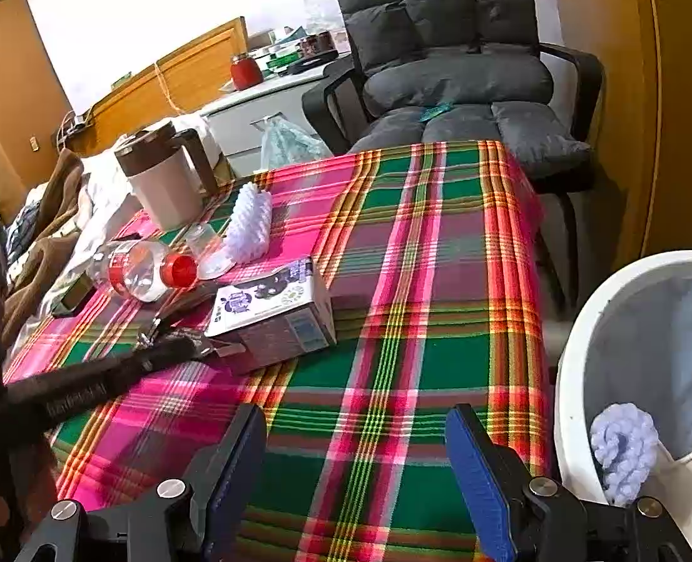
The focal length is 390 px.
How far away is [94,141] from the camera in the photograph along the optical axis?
1691 millimetres

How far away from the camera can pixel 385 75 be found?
2.470 feet

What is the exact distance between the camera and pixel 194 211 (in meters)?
0.473

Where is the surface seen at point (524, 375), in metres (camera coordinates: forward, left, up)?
(0.172, -0.089, -0.045)

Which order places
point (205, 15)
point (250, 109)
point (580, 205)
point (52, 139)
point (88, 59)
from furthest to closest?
point (52, 139)
point (88, 59)
point (205, 15)
point (250, 109)
point (580, 205)

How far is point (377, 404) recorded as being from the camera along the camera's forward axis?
0.186 meters

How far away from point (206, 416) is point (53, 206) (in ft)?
4.952

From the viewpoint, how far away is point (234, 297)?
233mm

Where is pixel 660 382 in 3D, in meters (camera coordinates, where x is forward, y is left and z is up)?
(0.206, -0.233, -0.068)

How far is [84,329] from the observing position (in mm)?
351

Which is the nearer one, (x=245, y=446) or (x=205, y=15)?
(x=245, y=446)

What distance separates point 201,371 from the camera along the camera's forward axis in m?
0.244

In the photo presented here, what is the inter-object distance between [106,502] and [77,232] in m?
0.959

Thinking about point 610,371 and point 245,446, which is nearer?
point 245,446

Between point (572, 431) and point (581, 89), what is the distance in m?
0.654

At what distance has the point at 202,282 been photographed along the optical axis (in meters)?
0.325

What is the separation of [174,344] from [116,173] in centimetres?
116.7

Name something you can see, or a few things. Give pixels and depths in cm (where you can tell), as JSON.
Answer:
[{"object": "pale lavender foam roll", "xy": [624, 450], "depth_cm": 11.1}, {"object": "white foam net sleeve", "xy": [252, 222]}, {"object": "white trash bin", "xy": [568, 353], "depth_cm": 16.5}, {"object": "upright lidded jug", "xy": [161, 184], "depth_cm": 42.7}, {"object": "clear plastic bottle", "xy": [139, 272]}]
